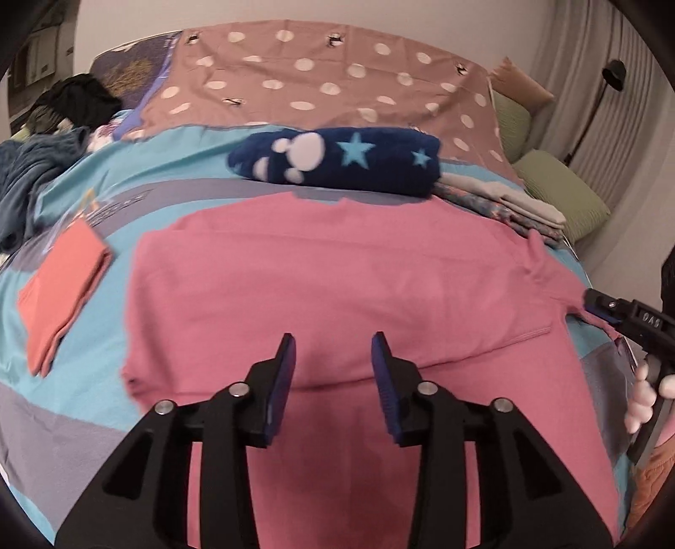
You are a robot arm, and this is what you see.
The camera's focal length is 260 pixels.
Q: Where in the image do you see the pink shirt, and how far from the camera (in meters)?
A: [337, 274], 0.205m
